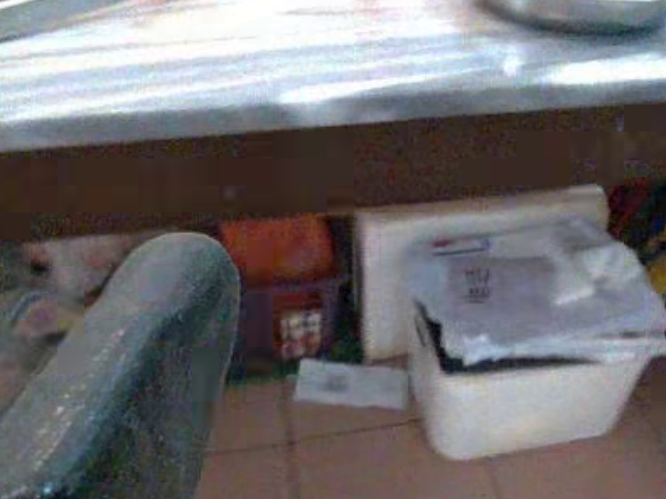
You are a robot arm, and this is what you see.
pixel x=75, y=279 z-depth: 0.925 metres
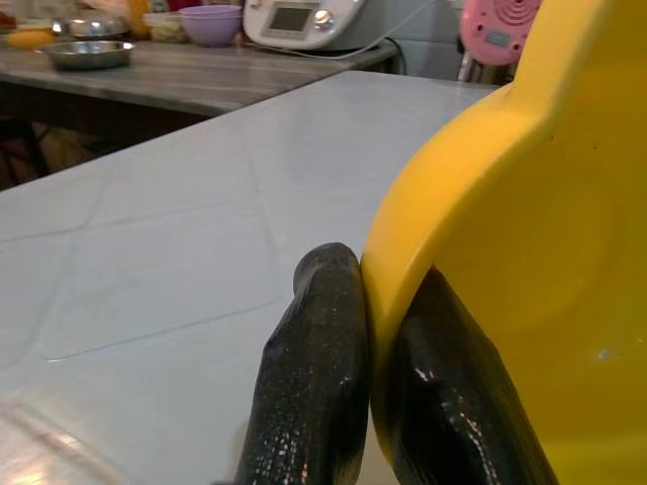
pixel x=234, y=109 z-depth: 0.485 metres
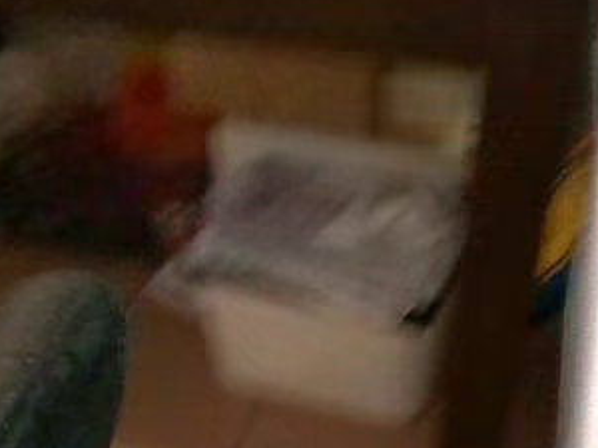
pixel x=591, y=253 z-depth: 0.225 metres
